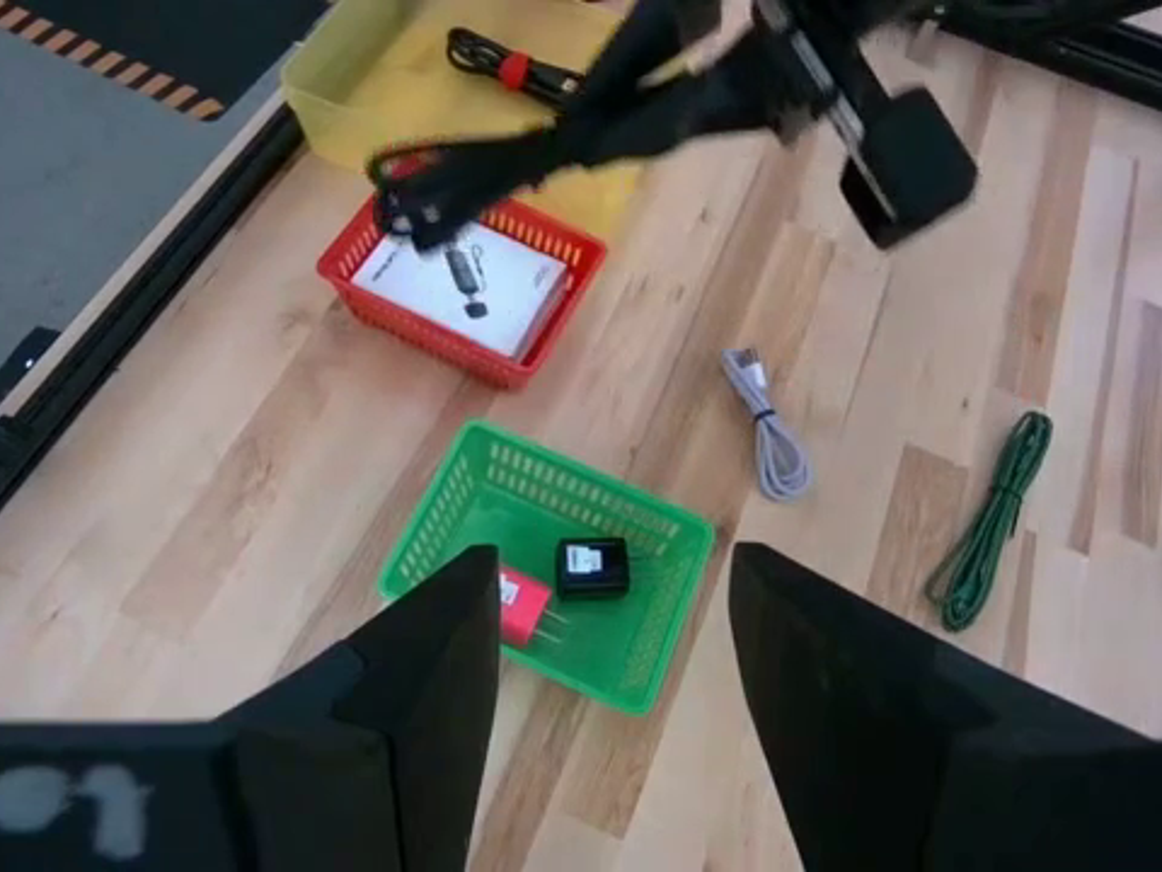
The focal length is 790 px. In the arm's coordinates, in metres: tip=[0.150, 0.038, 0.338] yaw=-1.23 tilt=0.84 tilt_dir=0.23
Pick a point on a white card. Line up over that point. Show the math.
White card: at (463, 287)
Where the gripper would land: (494, 784)
Offset right in the picture ≈ -0.033 m
Offset up in the picture ≈ 0.292 m
Picture right, in the arm's axes = (cos(yaw), sin(yaw)) = (cos(-1.23), sin(-1.23)) = (0.334, -0.942)
Picture up, in the arm's axes = (-sin(yaw), cos(yaw)) = (0.942, 0.334)
Move = offset right * picture right + offset up * picture up = -0.033 * (0.334, -0.942) + 0.292 * (0.942, 0.334) = (0.264, 0.129) m
Target = tip + move = (0.150, 0.038) + (0.264, 0.129) = (0.414, 0.167) m
Distance to move = sqrt(0.264^2 + 0.129^2) = 0.294 m
Already lined up (within 0.02 m)? 0.294 >= 0.02, so no
